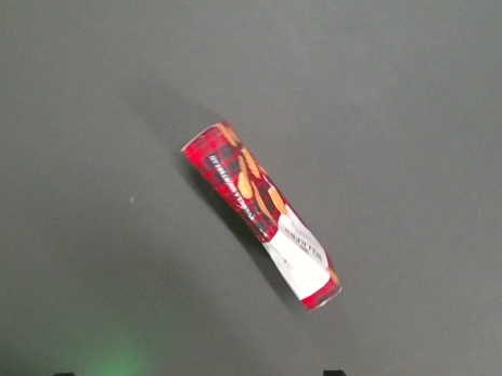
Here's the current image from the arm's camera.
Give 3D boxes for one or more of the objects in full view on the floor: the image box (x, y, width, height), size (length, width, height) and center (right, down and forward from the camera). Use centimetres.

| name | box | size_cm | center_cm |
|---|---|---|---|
| red cookie tube | [182, 121, 160, 189] | [21.0, 4.9, 11.2] | [1.8, 2.4, 46.2] |

